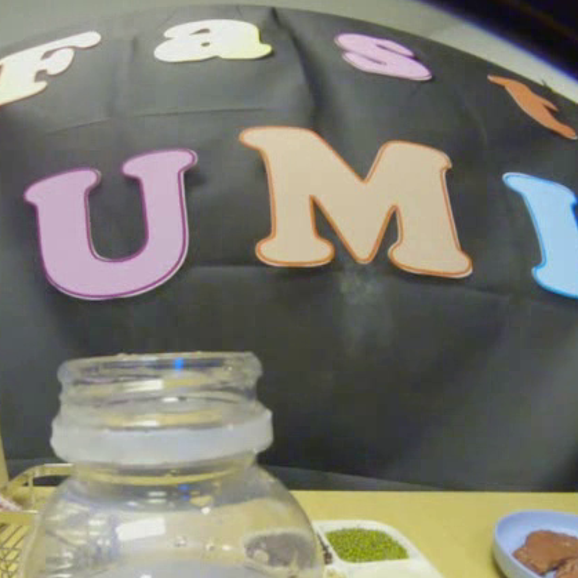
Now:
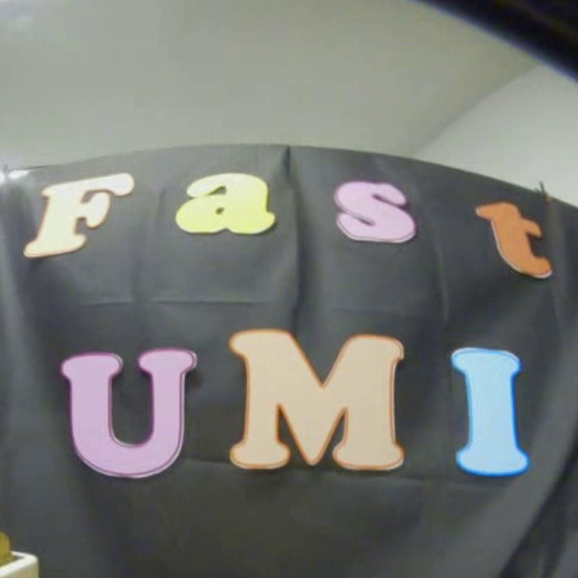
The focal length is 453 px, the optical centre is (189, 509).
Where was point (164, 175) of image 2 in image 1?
[135, 28]
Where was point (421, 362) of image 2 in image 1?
[470, 177]
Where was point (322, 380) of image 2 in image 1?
[361, 175]
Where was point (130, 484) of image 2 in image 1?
[123, 308]
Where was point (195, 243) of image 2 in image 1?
[179, 70]
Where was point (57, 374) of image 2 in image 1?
[20, 203]
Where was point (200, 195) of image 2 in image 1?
[180, 35]
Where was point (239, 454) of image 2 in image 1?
[267, 250]
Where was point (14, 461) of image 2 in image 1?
out of view
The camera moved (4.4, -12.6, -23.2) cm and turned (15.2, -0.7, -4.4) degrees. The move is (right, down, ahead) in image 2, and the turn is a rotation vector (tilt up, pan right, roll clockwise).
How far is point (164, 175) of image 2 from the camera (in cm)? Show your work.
Same point in image 1: (135, 28)
Lens distortion: too large to triangulate
Estimated depth ≈ 91.0 cm
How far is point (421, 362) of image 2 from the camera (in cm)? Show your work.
Same point in image 1: (470, 177)
Lens distortion: too large to triangulate
Estimated depth ≈ 77.8 cm
